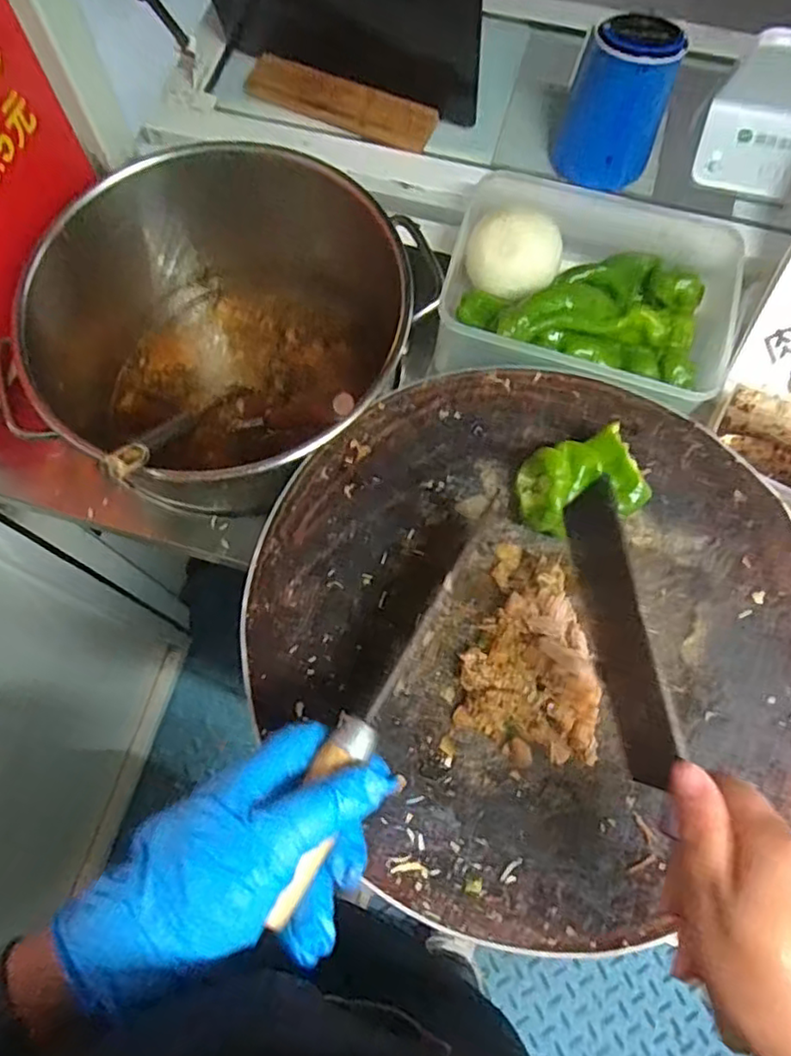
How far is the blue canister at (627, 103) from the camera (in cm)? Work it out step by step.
Edges: (647, 13), (587, 188)
Real size ≈ 17.1 cm
Size in the image = √((647 - 587)² + (188 - 13)²) = 185 px
Focal length ≈ 650 px
Distance = focal length · real size / size in the image = 650 · 17.1 / 185 = 60.1 cm
